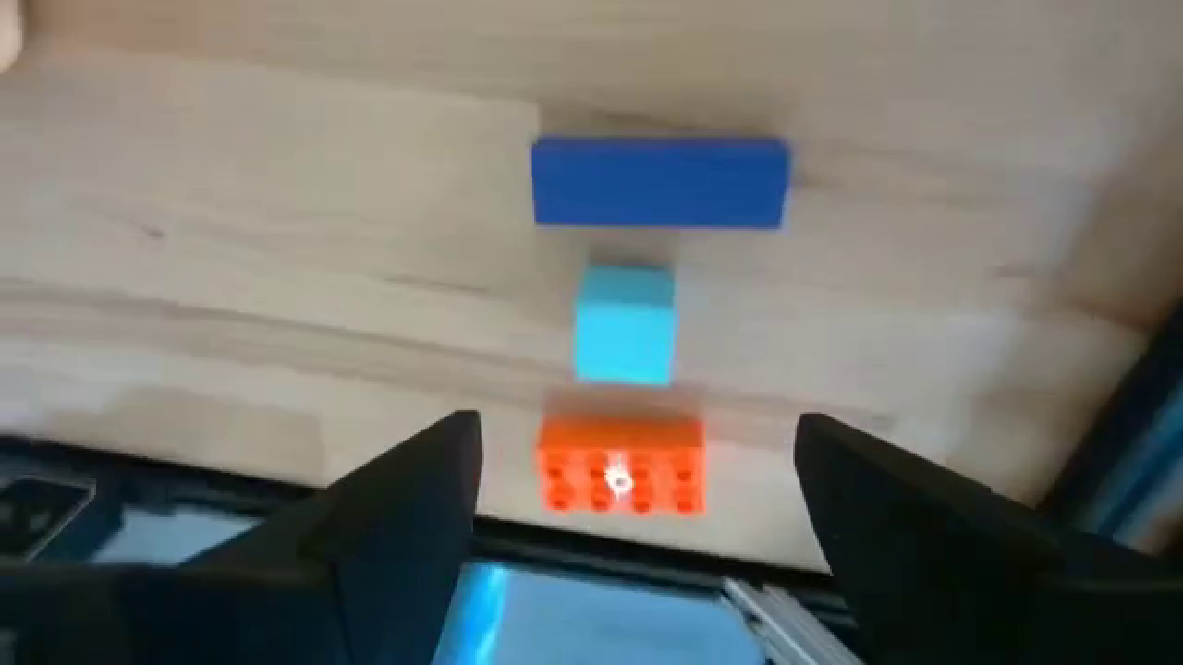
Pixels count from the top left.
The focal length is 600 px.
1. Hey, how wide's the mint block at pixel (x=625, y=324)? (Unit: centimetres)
About 3.1 cm across.
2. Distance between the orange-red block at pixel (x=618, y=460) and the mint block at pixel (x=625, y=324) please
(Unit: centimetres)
It comes to 6.6 cm.
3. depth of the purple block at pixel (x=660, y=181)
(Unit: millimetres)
Around 175 mm.
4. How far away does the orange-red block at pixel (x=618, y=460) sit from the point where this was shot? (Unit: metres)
It's 0.228 m away.
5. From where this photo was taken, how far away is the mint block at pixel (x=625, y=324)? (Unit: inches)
It's 7.3 in away.
